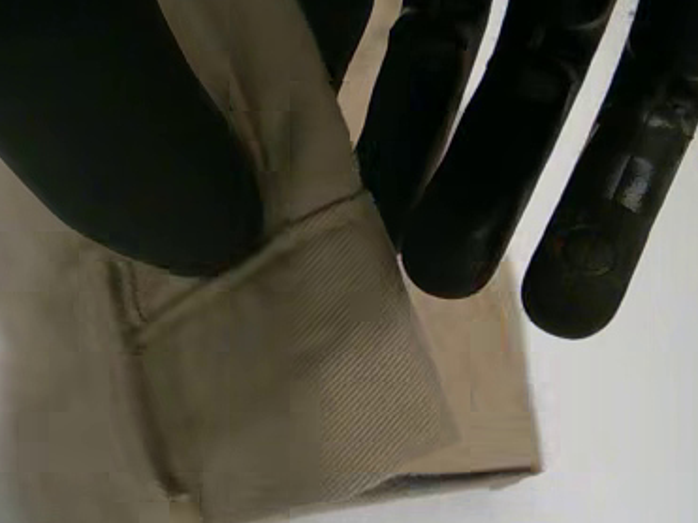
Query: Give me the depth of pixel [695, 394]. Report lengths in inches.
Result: 18.8 inches or so.
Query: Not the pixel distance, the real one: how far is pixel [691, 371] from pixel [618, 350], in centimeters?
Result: Straight line: 7.8 centimeters.
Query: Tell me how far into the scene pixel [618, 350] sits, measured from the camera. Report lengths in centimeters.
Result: It's about 44.5 centimeters away.
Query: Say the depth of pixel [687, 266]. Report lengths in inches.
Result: I'd say 21.6 inches.
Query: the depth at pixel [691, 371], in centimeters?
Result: I'd say 48.6 centimeters.
